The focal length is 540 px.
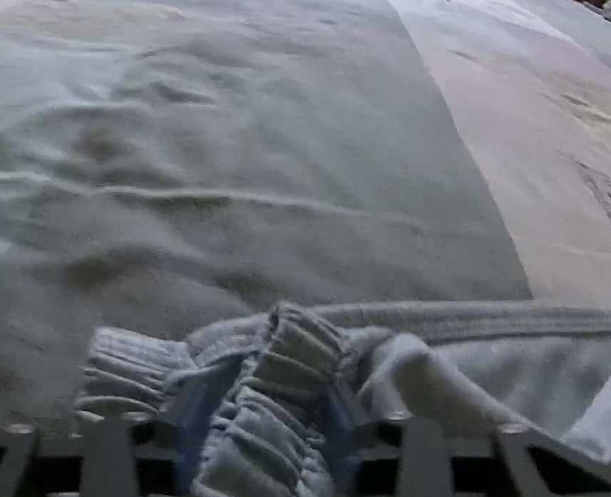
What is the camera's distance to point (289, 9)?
52.2 centimetres

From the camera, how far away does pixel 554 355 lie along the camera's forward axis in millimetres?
200

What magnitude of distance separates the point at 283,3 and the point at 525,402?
492 millimetres

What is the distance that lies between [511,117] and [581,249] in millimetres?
168

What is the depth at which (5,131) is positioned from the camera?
0.869ft

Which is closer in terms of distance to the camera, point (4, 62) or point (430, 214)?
point (430, 214)

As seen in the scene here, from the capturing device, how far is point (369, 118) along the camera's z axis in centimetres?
33.9

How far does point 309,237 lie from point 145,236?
0.071 meters

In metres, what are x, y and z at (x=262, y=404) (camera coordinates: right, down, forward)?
(-0.011, 0.042, 0.141)

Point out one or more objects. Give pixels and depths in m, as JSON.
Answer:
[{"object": "patchwork cover", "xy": [203, 107], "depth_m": 0.315}]

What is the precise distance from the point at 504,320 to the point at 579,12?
128.2 centimetres

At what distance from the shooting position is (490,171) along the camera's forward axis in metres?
0.317

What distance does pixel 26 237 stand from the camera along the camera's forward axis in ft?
0.679

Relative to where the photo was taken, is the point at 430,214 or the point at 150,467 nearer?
the point at 150,467

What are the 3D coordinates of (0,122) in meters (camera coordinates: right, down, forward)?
(-0.178, -0.076, 0.272)

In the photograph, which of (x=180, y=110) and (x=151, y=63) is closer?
(x=180, y=110)

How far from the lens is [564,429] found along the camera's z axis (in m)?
0.166

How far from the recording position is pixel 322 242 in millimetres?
234
